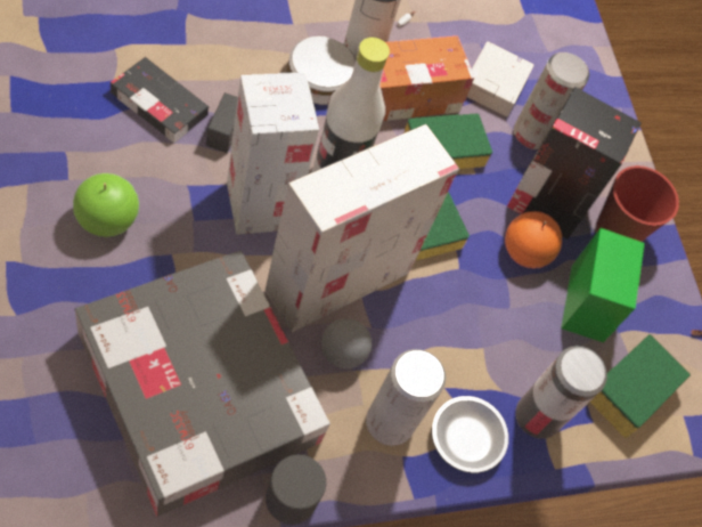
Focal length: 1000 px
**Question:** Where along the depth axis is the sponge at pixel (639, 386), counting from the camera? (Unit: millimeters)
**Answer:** about 1081 mm

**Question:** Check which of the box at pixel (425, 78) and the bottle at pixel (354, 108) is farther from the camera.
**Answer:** the box

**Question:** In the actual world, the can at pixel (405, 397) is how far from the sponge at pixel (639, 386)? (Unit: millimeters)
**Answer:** about 309 mm

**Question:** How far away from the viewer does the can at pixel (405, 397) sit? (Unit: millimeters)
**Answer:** about 927 mm

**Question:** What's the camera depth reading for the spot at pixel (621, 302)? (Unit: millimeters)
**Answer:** about 1067 mm

